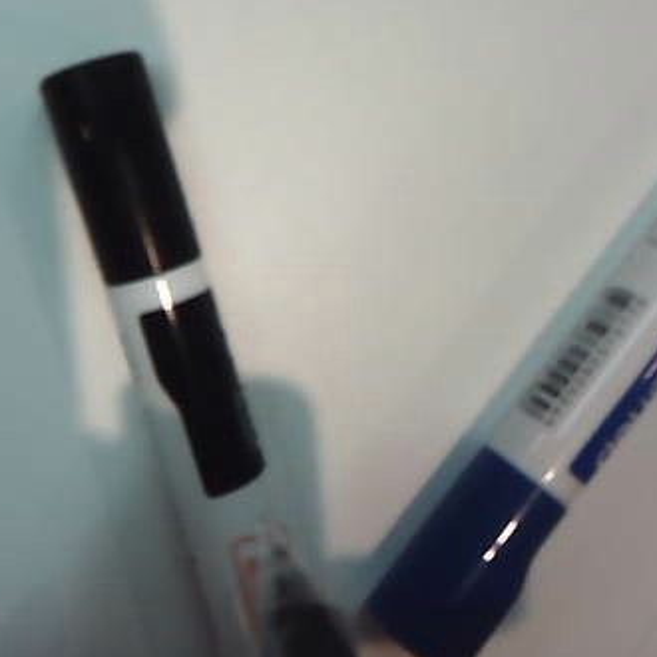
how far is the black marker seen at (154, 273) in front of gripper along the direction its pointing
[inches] 1.6 inches
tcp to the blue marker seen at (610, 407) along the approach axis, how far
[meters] 0.039 meters
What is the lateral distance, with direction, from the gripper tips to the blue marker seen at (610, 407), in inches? right 2.7 inches
